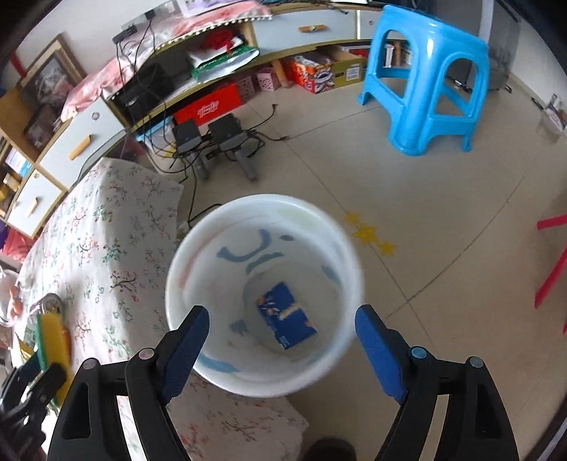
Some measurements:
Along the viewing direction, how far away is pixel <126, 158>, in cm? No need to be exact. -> 45 cm
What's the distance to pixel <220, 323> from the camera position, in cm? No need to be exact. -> 25 cm
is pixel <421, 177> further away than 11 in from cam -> yes
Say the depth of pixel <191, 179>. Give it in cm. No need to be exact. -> 69 cm
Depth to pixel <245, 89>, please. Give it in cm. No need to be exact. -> 83 cm
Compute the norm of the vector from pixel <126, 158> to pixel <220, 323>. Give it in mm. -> 486 mm
